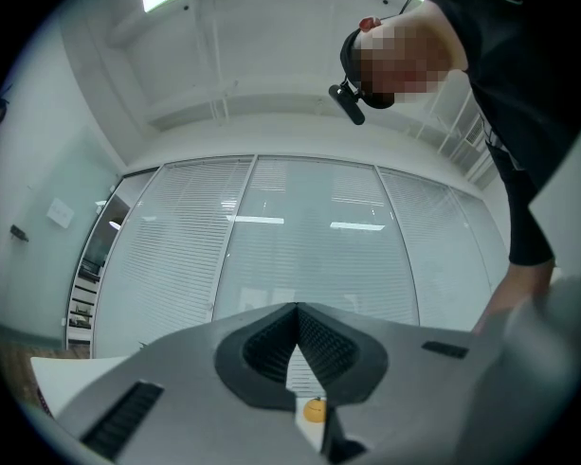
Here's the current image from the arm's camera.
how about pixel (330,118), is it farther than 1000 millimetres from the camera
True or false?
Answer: true
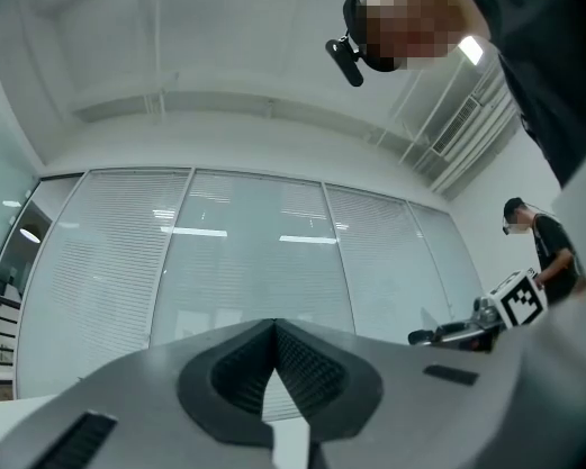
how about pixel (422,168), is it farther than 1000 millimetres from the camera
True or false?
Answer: true
